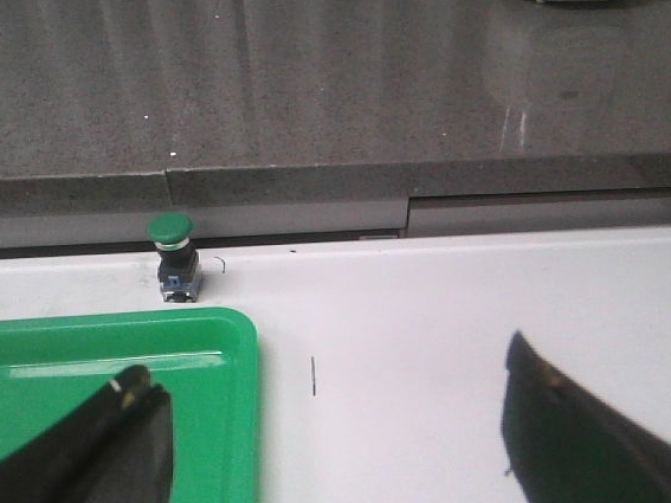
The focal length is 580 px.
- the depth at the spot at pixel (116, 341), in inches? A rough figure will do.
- 18 in.
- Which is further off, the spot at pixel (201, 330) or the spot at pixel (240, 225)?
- The spot at pixel (240, 225).
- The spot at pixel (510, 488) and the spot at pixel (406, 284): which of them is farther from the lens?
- The spot at pixel (406, 284).
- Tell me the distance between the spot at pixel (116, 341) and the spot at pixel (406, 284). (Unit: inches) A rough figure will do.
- 10 in.
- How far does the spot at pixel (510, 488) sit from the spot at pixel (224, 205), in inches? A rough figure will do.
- 13 in.
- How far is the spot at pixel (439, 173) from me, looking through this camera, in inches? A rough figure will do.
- 21 in.
